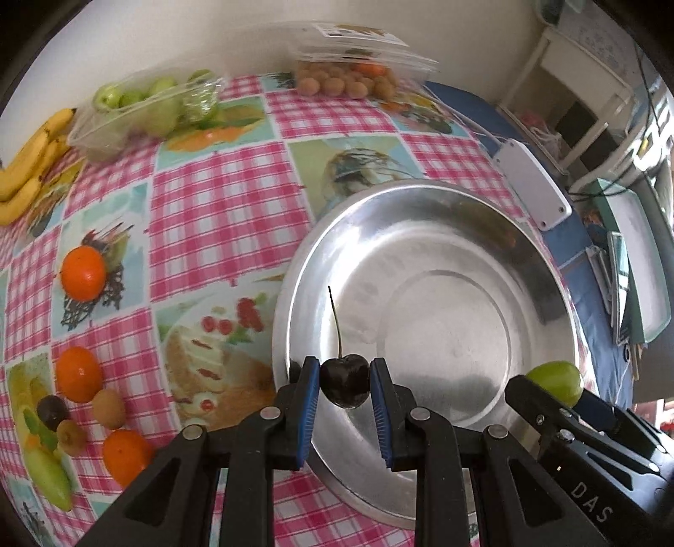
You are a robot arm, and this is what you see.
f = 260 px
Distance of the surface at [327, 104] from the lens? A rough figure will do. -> 23 cm.
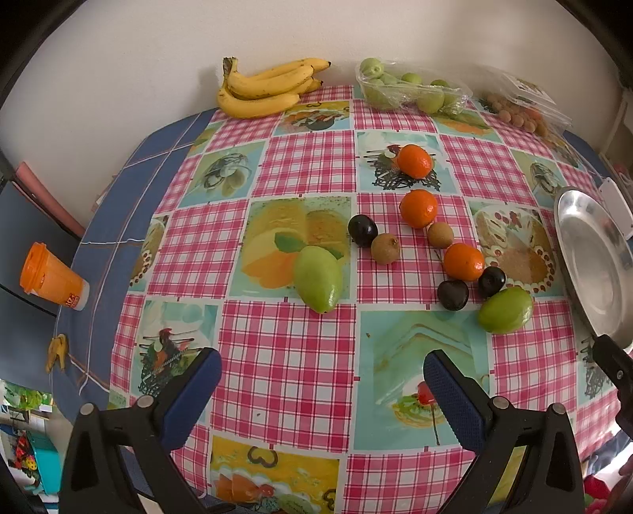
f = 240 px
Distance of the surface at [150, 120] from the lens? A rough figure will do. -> 43 cm.
